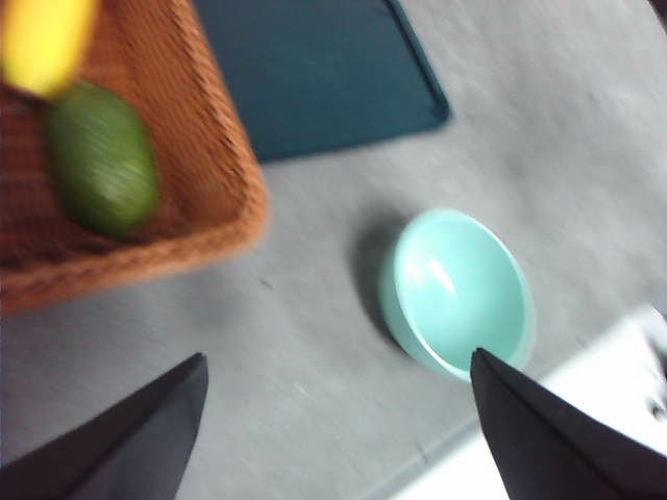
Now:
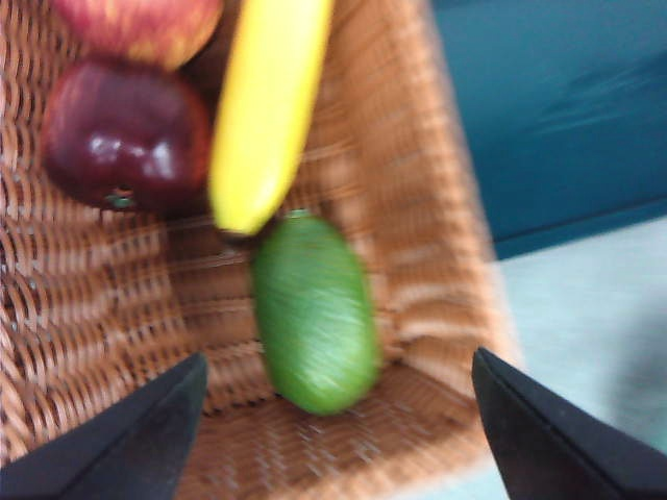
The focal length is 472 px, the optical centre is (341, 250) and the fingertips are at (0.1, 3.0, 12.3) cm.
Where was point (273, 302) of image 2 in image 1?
[66, 139]
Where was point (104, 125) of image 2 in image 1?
out of view
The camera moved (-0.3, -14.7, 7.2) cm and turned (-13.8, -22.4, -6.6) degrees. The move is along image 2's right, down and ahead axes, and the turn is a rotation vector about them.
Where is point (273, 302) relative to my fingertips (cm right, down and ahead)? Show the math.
Match in image 1: (66, 139)
Lens distortion: small
Corrected for the turn = (66, 139) rotated by (13.8, 22.4, 6.6) degrees = (283, 12)
Shift in y = 12 - 302 = -290 px
Pixels from centre = 12 - 250 = -238 px
Depth = (focal length * move down - pixels from centre * move ahead) / shift = (472 * (-14.7) - (-238) * 7.2) / (-290) = (-6938.4 - (-1713.6)) / (-290) = -5224.8 / (-290) = 18.0 cm
Right of the camera = (x - centre x) * depth / focal length = (273 - 341) * 18.0 / 472 = -2.6 cm
Down from the camera = (y - centre y) * depth / focal length = (302 - 250) * 18.0 / 472 = 2.0 cm
From the fingertips = (right, down, depth) - fingertips = (-2.6, 2.0, 18.0) - (0.1, 3.0, 12.3) = (-2.7, -1.0, 5.7) cm
If I closed now, would that point be between the fingertips? no
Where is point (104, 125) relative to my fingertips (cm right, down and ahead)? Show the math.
Match in image 1: out of view, so can't triangulate
Depth ~ 17.0 cm
Right of the camera = (x - centre x) * depth / focal length = (104 - 341) * 17.0 / 472 = -8.5 cm
Down from the camera = (y - centre y) * depth / focal length = (125 - 250) * 17.0 / 472 = -4.5 cm
From the fingertips = (right, down, depth) - fingertips = (-8.5, -4.5, 17.0) - (0.1, 3.0, 12.3) = (-8.6, -7.5, 4.7) cm
If I closed now, would that point be between the fingertips? no
